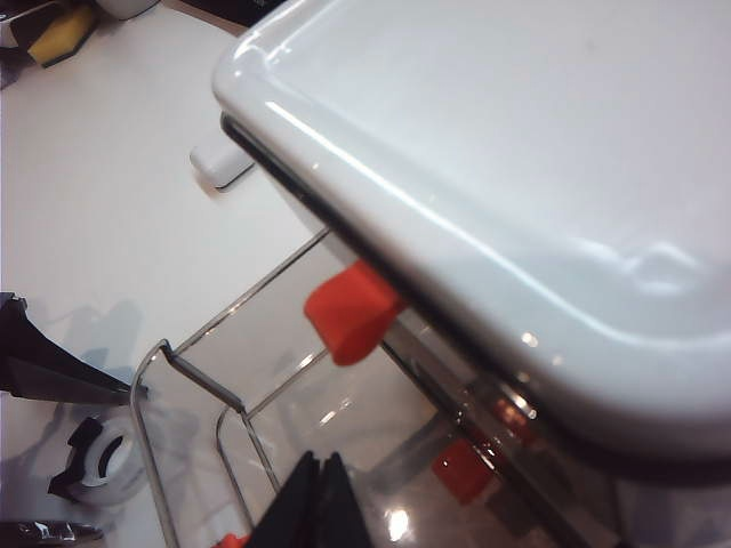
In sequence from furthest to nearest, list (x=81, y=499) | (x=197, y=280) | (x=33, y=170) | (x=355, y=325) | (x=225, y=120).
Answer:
(x=33, y=170), (x=197, y=280), (x=81, y=499), (x=225, y=120), (x=355, y=325)

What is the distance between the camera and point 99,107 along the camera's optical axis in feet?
1.925

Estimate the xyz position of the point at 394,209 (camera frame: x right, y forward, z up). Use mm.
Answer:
(3, 71, 9)

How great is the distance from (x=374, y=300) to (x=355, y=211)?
27 millimetres

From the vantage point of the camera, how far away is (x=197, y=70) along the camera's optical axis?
54.5 cm

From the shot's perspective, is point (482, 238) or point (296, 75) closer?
point (482, 238)

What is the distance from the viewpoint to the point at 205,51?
56.5cm

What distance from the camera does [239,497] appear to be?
232mm

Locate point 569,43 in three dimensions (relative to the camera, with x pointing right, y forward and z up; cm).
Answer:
(3.0, 7.8, 3.4)

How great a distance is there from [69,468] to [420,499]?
0.180 meters

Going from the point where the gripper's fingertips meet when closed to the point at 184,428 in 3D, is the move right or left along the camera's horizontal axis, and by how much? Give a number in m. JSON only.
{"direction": "left", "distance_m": 0.087}

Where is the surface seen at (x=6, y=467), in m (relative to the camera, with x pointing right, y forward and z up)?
(-0.212, 0.301, -0.113)

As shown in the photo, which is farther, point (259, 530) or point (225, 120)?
point (225, 120)

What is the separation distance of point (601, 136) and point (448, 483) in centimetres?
14.8

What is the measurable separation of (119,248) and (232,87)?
0.325 m

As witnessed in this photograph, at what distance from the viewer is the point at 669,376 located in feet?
0.146

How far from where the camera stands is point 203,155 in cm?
38.8

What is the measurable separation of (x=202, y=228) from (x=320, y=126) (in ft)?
0.977

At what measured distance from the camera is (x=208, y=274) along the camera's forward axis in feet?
1.102

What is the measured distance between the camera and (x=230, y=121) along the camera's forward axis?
4.60 inches

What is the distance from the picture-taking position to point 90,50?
28.87 inches

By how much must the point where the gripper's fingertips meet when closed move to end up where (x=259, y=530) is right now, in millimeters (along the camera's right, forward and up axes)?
(-8, -17, -2)

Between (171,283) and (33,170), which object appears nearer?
(171,283)

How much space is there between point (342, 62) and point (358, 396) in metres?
0.169

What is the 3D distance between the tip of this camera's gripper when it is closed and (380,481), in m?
0.127

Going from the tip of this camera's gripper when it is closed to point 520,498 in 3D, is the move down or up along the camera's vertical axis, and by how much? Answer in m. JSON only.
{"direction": "down", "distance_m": 0.044}

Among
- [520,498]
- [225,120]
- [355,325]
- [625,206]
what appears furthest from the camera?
[520,498]
